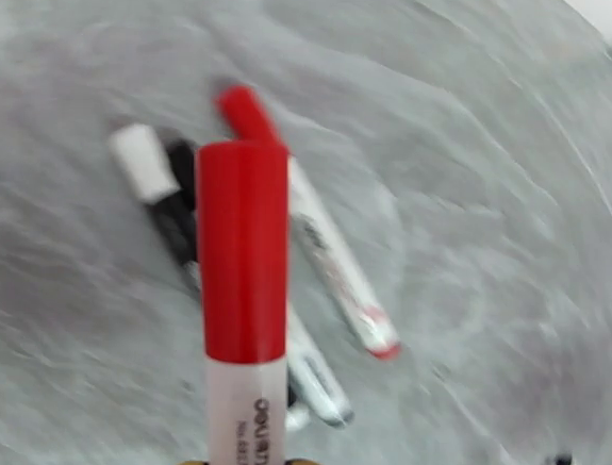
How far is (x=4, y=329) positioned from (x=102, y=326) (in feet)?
0.140

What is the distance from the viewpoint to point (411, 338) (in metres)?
0.232

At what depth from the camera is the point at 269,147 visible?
0.245 ft

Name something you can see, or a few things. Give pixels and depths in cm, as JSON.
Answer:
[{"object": "white pen", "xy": [247, 424], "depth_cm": 7.4}, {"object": "red-ended pen", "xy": [334, 264], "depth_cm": 20.1}]

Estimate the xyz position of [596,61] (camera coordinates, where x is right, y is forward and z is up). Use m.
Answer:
(0.417, 0.478, 0.244)

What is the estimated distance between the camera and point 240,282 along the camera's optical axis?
7.4 cm

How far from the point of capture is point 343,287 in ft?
0.665

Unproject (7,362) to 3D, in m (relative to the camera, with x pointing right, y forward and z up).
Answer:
(-0.118, 0.142, -0.051)

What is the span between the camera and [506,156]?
0.302m

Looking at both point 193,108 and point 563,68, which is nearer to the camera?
point 193,108

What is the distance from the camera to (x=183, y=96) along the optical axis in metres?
0.198

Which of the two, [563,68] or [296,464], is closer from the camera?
[296,464]

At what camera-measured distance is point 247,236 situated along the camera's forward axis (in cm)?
7.3

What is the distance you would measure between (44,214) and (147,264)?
50 mm

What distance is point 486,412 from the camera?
25.3 centimetres

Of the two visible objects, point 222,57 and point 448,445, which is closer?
point 222,57

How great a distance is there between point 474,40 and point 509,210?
0.141 m

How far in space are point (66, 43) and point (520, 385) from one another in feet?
1.134
